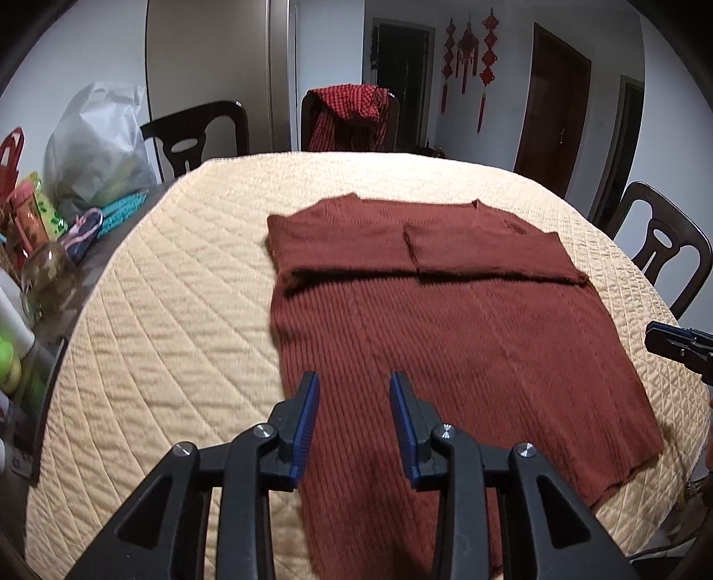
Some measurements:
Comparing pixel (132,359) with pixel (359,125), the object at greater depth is pixel (359,125).
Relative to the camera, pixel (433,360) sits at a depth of 16.9 cm.
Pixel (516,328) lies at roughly 19.2 cm from the camera.
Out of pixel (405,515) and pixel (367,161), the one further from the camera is pixel (367,161).
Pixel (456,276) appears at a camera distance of 23.8 cm.
